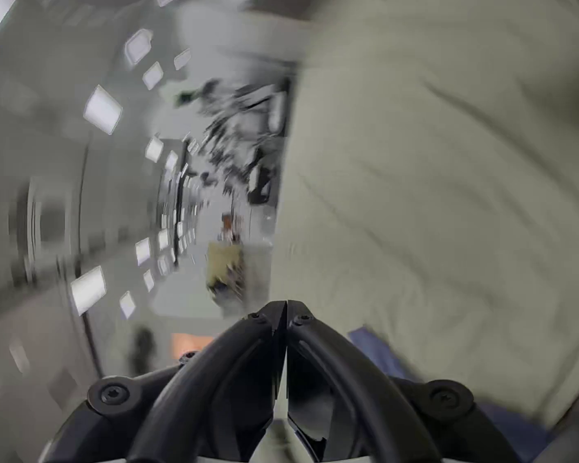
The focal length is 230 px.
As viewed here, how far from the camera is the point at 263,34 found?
2.295 m

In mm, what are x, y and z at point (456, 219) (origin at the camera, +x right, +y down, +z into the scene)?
(188, -9, 219)

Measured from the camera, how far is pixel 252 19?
1.982 m

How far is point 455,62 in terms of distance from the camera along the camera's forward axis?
185mm

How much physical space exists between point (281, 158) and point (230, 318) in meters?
6.021

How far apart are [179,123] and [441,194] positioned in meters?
6.977

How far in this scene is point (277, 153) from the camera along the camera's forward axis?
3.557 metres

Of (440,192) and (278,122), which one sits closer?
(440,192)

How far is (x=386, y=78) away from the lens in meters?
0.326

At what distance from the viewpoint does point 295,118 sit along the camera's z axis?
0.901m

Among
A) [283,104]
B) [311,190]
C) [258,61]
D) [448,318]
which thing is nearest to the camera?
[448,318]

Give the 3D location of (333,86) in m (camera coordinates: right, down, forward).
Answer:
(0.124, -0.390, 0.539)

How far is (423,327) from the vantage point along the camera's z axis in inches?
10.13

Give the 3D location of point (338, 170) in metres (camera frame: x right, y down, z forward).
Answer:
(0.114, -0.139, 0.517)

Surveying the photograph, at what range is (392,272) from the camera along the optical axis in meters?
0.330

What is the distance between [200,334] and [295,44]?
8189 mm

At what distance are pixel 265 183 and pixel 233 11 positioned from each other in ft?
9.033

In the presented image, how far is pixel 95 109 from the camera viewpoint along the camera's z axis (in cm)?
283.5

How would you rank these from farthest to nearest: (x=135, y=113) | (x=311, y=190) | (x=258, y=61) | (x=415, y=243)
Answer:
(x=135, y=113) → (x=258, y=61) → (x=311, y=190) → (x=415, y=243)

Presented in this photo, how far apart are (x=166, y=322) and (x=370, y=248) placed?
26.726ft

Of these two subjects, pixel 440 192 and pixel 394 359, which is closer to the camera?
pixel 440 192

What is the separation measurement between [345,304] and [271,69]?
13.154 ft

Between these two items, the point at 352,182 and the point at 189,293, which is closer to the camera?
the point at 352,182
